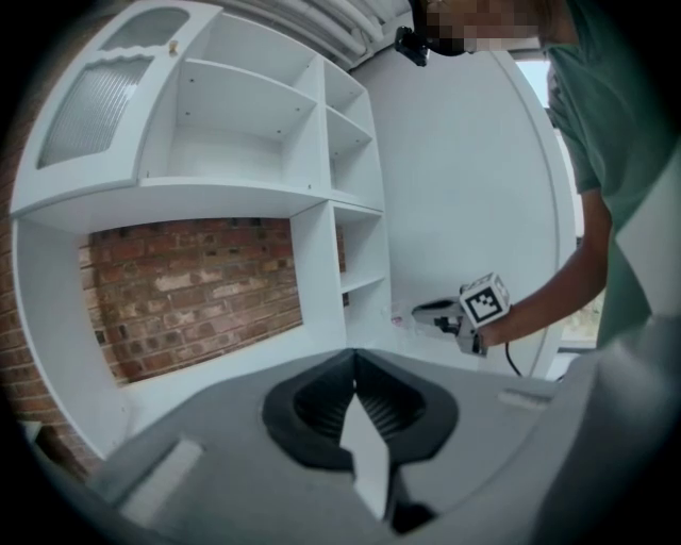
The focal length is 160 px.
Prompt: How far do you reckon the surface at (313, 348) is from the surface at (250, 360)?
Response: approx 235 mm

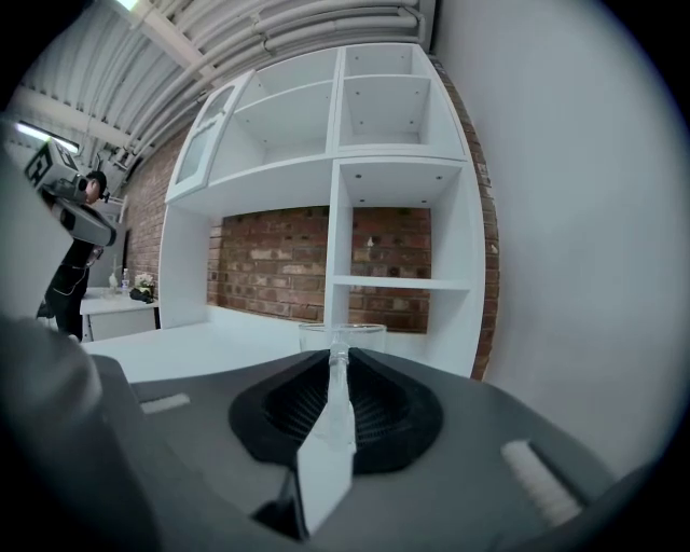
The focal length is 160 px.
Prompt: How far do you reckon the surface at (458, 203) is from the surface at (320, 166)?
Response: approx 315 mm

